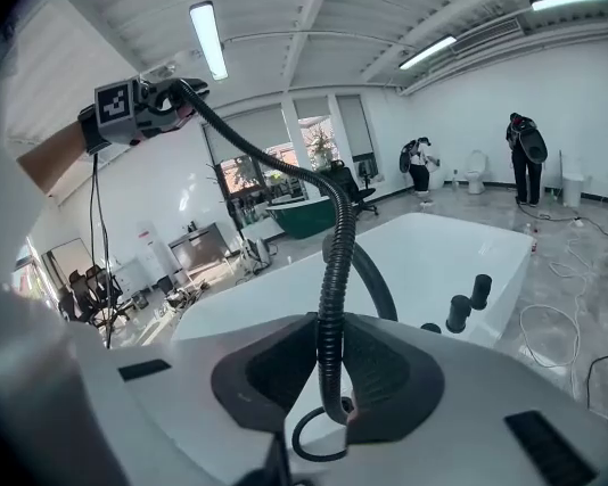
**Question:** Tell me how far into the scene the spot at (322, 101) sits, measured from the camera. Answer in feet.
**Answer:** 9.4 feet

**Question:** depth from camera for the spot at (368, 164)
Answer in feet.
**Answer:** 11.6 feet

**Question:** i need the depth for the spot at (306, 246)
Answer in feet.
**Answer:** 8.6 feet

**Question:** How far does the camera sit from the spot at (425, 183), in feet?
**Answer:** 9.9 feet

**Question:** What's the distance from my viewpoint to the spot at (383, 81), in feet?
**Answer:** 8.5 feet

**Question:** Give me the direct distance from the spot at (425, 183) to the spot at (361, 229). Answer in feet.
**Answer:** 6.9 feet

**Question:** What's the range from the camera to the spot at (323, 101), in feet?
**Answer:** 9.4 feet

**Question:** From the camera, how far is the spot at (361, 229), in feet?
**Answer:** 8.2 feet

